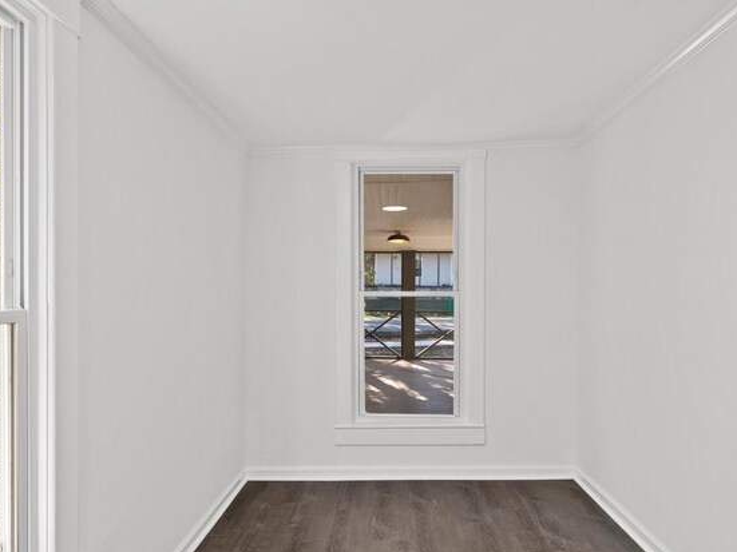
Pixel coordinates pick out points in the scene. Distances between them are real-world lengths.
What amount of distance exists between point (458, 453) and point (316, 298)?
150cm

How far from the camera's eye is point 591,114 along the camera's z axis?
333cm

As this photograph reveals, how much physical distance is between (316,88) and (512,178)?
1713 millimetres

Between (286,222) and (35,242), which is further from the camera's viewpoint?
(286,222)

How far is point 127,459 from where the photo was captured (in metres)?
2.30

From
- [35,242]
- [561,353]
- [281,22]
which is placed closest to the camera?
[35,242]

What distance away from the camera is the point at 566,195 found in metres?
3.96

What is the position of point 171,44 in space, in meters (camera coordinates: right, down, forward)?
(-0.82, -0.97, 2.38)

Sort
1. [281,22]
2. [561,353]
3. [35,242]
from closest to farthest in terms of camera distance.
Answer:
1. [35,242]
2. [281,22]
3. [561,353]

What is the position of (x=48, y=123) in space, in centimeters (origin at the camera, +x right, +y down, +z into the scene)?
(-98, -47, 176)

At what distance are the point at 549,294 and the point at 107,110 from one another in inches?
118

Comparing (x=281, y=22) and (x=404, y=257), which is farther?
(x=404, y=257)

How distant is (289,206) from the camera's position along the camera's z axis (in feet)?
13.4

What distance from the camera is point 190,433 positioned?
3.00 meters

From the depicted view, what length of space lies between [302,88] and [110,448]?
187cm

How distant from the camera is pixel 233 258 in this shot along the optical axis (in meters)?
3.78

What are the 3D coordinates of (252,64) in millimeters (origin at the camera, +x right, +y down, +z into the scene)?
(-527, -959, 2581)

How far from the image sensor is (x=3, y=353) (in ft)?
5.42

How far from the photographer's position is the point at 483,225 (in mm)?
3995

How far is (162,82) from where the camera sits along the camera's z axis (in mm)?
2607

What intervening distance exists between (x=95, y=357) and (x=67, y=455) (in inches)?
13.7

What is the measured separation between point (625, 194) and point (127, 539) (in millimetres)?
2963

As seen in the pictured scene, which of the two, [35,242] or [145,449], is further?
[145,449]
